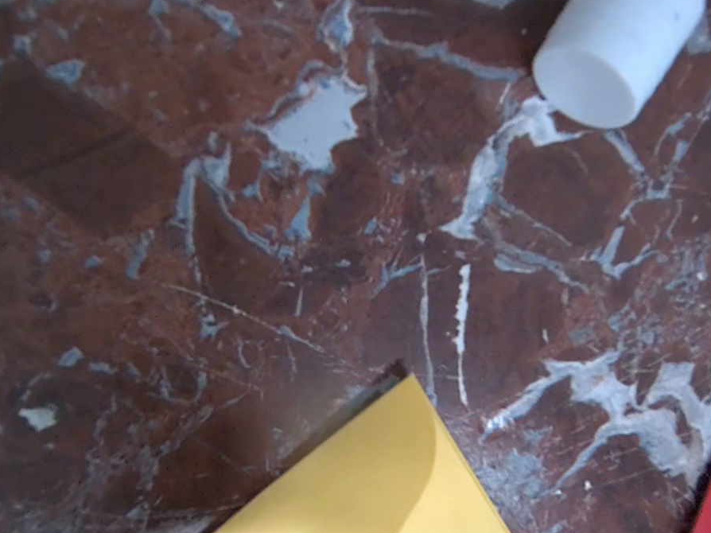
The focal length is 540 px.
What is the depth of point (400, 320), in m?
0.122
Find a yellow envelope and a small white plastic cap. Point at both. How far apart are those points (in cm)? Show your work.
Yellow envelope: pixel (378, 531), depth ≈ 13.1 cm
Small white plastic cap: pixel (634, 11), depth ≈ 9.9 cm
Difference in the image plane ≈ 11.0 cm
Depth difference = 13.1 - 9.9 = 3.2 cm
Straight-line distance = sqrt(difference in the image plane^2 + depth difference^2) = sqrt(11.0^2 + 3.2^2) = 11.5 cm
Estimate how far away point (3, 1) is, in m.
0.092
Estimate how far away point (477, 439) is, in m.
0.134
